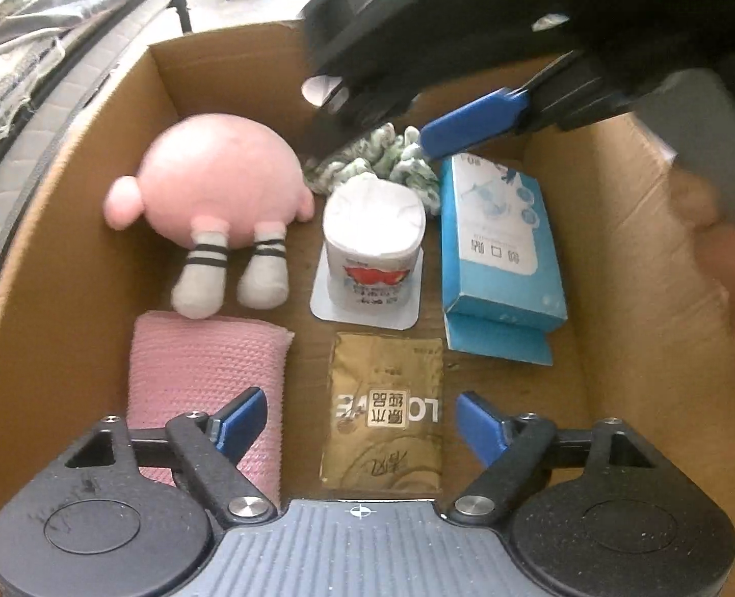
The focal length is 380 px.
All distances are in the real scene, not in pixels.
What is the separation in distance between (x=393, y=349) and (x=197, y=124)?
0.509ft

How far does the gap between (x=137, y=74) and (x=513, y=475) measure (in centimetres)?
24.3

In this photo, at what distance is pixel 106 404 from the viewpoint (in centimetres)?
13.7

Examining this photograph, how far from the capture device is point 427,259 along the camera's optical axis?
0.226 m

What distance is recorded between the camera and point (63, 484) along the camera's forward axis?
52 millimetres

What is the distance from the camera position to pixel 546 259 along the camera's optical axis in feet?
0.680

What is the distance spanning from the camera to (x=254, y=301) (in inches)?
7.06

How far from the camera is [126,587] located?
0.112 feet

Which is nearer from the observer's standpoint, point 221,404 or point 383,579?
point 383,579

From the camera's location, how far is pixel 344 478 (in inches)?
6.25

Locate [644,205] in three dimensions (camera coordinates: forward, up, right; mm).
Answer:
(149, 47, 136)

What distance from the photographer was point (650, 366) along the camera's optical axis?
0.145 metres

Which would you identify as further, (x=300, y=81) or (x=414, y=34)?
(x=300, y=81)

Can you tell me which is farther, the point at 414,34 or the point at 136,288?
the point at 136,288

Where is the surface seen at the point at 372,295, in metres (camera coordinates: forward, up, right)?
(0.195, 0.002, 0.003)

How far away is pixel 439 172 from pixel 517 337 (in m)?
0.118

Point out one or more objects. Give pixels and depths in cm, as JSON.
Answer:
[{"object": "cardboard box", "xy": [616, 256], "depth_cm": 17.3}, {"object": "ruffled green-and-white scrunchie", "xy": [387, 159], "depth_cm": 22.7}, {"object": "folded pink cloth", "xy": [208, 378], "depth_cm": 16.1}, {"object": "stiff blue carton", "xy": [501, 246], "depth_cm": 20.4}, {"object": "flat gold tissue packet", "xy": [385, 414], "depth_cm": 16.5}, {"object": "round pink plush toy", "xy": [218, 185], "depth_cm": 17.2}]
